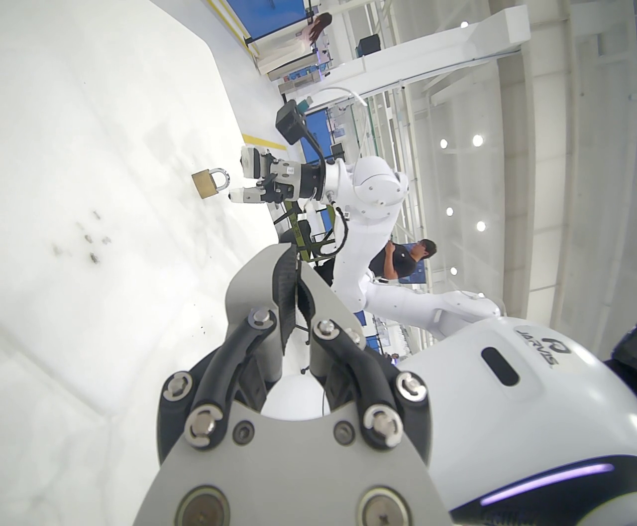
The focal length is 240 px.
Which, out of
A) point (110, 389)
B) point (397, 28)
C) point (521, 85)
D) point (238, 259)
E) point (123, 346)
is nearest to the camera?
point (110, 389)

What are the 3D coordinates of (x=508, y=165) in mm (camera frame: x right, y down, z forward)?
(3177, -1533, 3445)

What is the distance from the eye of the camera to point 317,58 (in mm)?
4014

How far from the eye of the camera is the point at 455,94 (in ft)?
12.925

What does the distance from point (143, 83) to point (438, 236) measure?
6.056 m

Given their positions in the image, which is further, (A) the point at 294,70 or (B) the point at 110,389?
(A) the point at 294,70

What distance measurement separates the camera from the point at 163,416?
64 mm

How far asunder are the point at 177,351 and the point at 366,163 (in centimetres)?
40.1

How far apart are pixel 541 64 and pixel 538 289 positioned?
124.28 inches

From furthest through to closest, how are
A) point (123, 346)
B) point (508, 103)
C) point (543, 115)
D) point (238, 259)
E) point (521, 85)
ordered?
point (508, 103) > point (521, 85) > point (543, 115) > point (238, 259) > point (123, 346)

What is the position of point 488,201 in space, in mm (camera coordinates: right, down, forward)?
(3280, -1120, 4019)

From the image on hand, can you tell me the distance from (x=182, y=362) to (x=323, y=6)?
5928 mm

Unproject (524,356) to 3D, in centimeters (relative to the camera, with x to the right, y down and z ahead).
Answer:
(30.0, 12.2, 30.0)

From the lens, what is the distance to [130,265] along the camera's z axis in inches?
10.10

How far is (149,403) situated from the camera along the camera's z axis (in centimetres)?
24.2

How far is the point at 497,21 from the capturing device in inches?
98.64

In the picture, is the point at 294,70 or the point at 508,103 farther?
the point at 294,70

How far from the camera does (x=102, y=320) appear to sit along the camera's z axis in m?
0.215

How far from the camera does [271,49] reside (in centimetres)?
377.4

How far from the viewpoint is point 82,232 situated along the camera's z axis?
0.212m

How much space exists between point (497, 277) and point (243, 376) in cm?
567.1

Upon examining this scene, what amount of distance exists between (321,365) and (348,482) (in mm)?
41

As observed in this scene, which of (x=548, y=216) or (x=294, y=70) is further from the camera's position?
(x=294, y=70)
